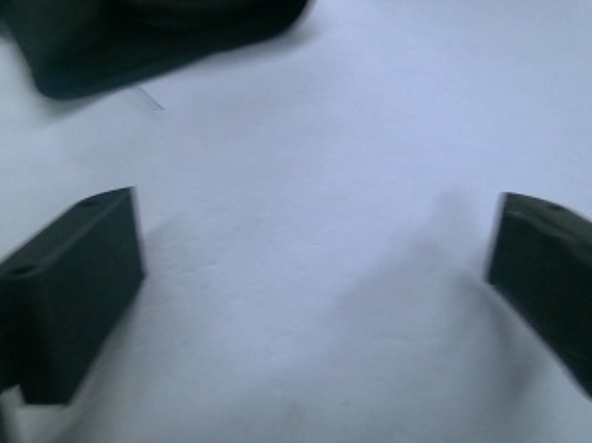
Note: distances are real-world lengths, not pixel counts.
Pixel x=65, y=162 and pixel x=80, y=371 sit about 0.063 meters from each other.
As far as I can tell, pixel x=410, y=297 is 0.104 meters from the camera.
Pixel x=383, y=324 lies at roughly 0.100 meters from the camera.
